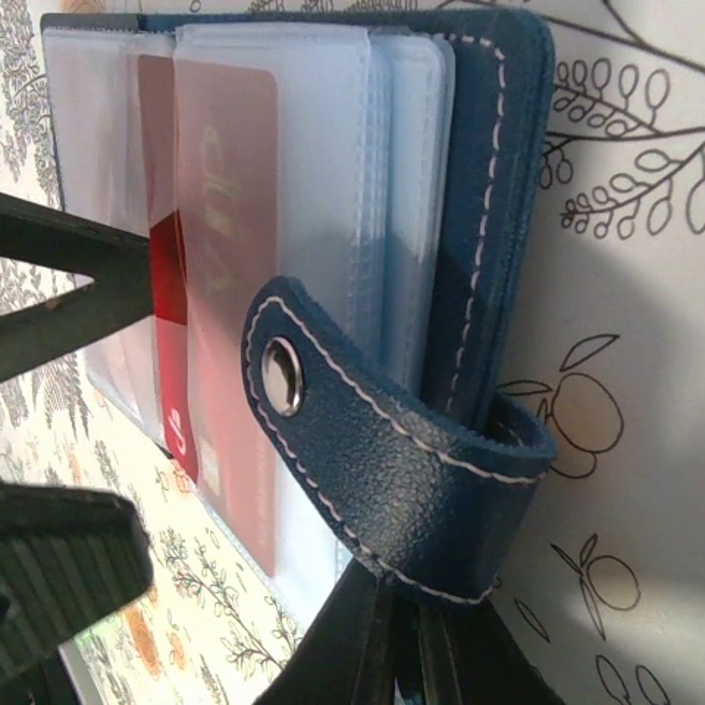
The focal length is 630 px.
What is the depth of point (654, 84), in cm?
5.8
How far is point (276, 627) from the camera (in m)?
0.15
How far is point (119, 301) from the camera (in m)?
0.14
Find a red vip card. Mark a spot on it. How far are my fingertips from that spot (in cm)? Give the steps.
Where the fingertips would meet: pixel (416, 582), depth: about 9.5 cm
Red vip card: pixel (225, 94), depth: about 9.1 cm
Ahead = object depth - fingertip depth = 9.1 - 9.5 = -0.4 cm
Right of the fingertips: about -2.8 cm
Down from the fingertips: about -7.2 cm
Distance = sqrt(ahead^2 + right^2 + down^2) = sqrt((-0.4)^2 + (-2.8)^2 + (-7.2)^2) = 7.7 cm
